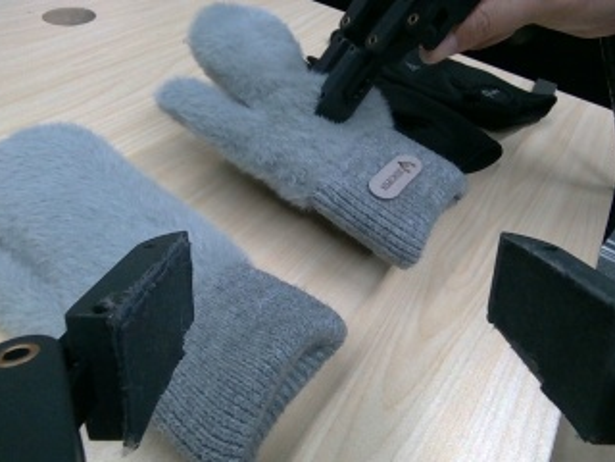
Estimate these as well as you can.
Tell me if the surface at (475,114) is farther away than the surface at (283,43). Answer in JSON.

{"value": true}

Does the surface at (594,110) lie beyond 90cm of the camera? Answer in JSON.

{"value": false}

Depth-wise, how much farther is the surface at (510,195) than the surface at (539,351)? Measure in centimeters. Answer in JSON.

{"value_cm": 21.4}

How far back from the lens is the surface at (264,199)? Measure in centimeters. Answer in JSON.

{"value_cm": 26.8}

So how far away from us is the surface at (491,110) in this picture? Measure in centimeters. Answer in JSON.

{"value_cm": 34.2}

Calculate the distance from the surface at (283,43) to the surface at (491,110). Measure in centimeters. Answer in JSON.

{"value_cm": 18.7}

